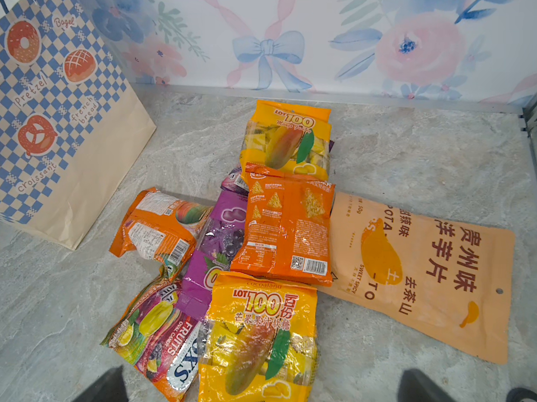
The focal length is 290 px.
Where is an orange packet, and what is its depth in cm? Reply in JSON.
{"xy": [283, 250], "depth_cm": 37.9}
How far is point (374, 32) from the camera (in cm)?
50.4
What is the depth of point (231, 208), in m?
0.433
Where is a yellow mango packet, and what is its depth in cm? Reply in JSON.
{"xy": [257, 333], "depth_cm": 35.3}
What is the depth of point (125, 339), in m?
0.406
